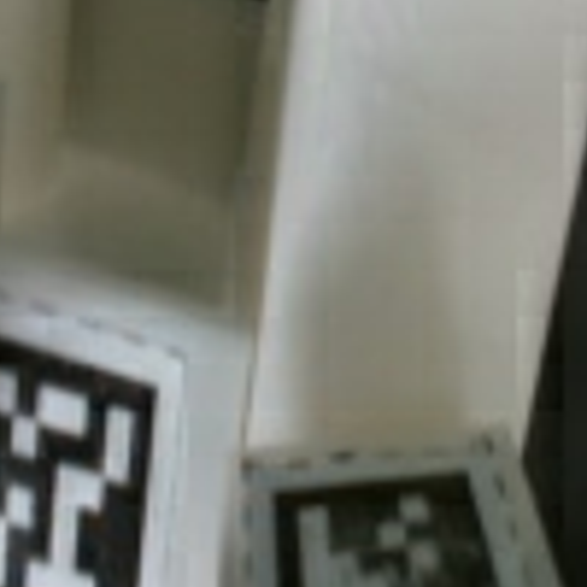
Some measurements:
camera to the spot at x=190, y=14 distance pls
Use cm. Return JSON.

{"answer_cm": 18.7}

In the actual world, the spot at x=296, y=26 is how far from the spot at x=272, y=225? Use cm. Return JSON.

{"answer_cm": 1.2}

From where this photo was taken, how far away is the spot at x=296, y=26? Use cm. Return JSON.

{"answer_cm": 9.3}

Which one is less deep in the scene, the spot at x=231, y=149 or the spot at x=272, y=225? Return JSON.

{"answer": "spot at x=272, y=225"}

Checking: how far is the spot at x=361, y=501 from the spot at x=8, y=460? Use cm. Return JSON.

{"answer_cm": 4.4}

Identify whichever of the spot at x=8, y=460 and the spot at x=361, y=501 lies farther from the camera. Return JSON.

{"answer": "spot at x=8, y=460"}

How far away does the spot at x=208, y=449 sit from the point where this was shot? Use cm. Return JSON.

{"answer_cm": 10.3}

